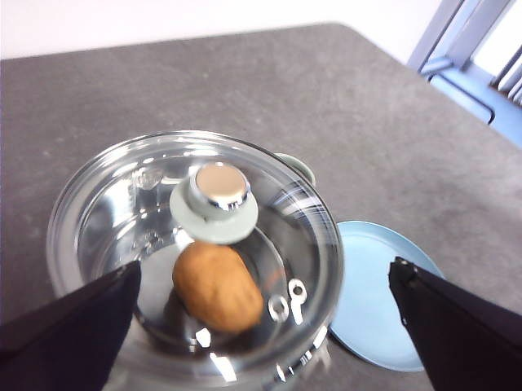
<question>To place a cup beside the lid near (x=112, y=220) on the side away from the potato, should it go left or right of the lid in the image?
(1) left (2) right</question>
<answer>1</answer>
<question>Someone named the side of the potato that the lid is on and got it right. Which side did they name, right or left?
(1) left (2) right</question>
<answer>1</answer>
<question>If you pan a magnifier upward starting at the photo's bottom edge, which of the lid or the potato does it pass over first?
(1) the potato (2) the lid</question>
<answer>1</answer>
